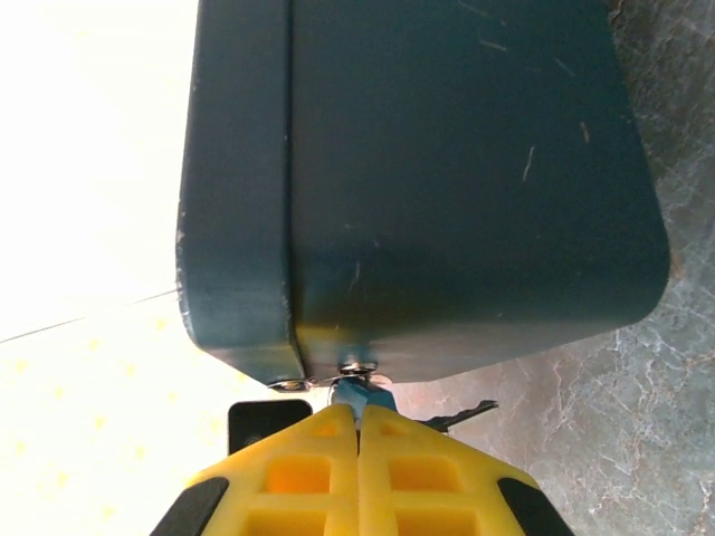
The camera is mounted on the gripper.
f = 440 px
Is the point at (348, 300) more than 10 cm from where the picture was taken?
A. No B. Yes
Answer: A
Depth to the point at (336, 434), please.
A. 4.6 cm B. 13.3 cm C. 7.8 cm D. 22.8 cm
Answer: C
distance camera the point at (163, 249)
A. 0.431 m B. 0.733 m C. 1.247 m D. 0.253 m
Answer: B
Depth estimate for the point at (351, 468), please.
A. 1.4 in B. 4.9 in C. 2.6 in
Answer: C
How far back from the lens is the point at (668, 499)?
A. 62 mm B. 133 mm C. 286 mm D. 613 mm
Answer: B
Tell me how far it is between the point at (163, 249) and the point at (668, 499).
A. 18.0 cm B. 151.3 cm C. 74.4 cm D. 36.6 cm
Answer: C
